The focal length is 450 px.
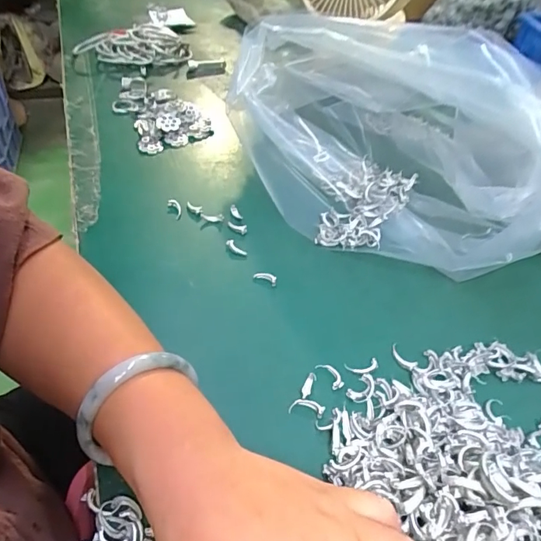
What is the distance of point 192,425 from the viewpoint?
204 mm

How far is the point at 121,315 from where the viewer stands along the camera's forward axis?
0.250 metres

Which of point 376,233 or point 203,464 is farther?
point 376,233

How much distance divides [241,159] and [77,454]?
1.223 feet

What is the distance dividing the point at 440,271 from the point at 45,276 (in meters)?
0.305

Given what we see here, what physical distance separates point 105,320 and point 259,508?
0.129m

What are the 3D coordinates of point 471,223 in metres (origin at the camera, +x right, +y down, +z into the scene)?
(0.166, -0.038, 0.404)

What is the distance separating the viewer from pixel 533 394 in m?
0.336

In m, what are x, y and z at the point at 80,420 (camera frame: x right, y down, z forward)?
(-0.092, 0.073, 0.208)

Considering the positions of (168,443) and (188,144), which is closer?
(168,443)

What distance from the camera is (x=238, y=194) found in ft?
1.470

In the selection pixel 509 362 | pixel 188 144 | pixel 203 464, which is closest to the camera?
pixel 203 464

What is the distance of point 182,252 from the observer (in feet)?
1.274

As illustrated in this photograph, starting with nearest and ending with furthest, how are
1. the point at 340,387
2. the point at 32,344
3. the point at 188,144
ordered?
the point at 32,344 → the point at 340,387 → the point at 188,144

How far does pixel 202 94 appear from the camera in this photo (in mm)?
582

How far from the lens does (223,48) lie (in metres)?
0.672

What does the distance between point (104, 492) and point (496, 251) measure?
323mm

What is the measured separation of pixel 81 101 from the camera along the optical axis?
0.517 meters

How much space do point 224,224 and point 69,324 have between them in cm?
20.3

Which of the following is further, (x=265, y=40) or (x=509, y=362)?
(x=265, y=40)

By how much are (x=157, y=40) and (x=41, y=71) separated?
1413mm

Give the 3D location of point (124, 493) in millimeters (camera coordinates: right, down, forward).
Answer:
(-84, 128, 245)

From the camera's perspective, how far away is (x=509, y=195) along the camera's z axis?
0.349 meters
